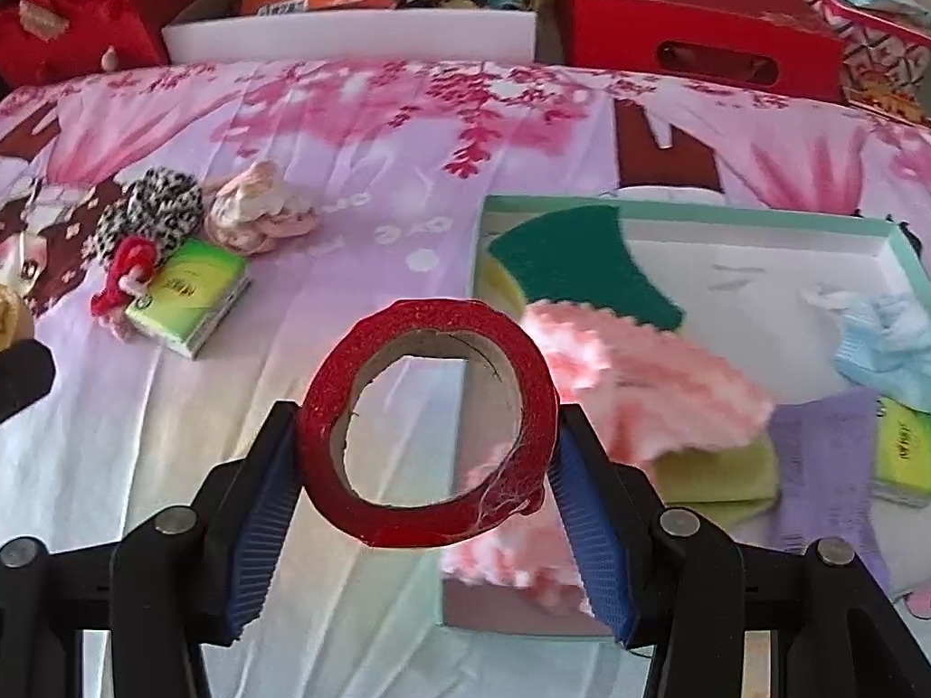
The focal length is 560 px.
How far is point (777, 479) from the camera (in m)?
0.19
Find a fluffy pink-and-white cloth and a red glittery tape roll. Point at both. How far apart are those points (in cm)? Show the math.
Fluffy pink-and-white cloth: pixel (649, 391), depth ≈ 18.5 cm
Red glittery tape roll: pixel (468, 330), depth ≈ 11.9 cm
Offset across the image ≈ 7.8 cm
Depth offset = 18.5 - 11.9 = 6.6 cm
Total distance = sqrt(offset across the image^2 + depth offset^2) = sqrt(7.8^2 + 6.6^2) = 10.2 cm
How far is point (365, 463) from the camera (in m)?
0.24
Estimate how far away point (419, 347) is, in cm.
12.2
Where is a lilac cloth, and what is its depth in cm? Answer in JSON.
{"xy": [820, 440], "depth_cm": 19.5}
